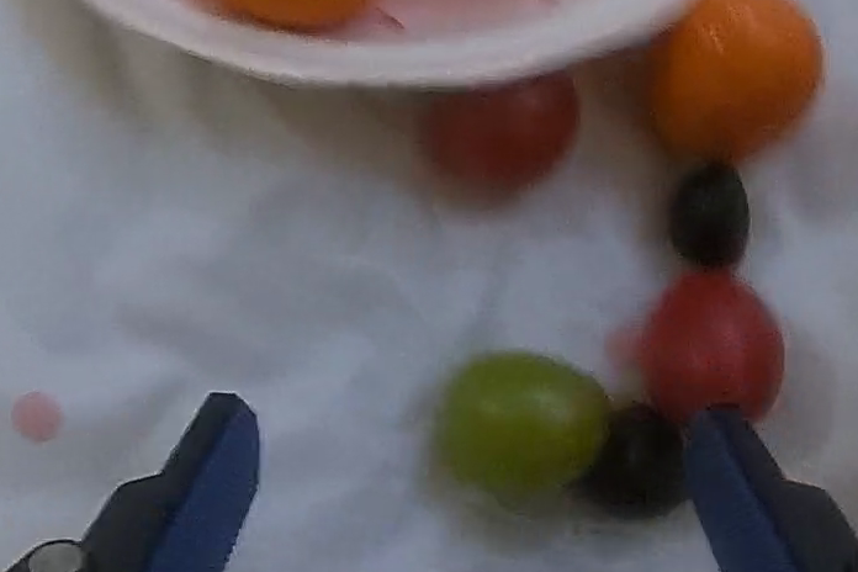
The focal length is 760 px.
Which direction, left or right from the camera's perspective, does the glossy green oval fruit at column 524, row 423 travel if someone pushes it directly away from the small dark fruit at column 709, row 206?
left

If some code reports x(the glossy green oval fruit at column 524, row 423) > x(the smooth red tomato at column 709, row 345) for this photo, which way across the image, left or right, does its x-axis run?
left

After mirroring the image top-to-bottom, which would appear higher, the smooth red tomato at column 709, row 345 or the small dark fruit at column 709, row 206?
the smooth red tomato

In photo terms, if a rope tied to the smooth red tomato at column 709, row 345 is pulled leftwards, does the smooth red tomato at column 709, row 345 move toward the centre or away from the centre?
toward the centre

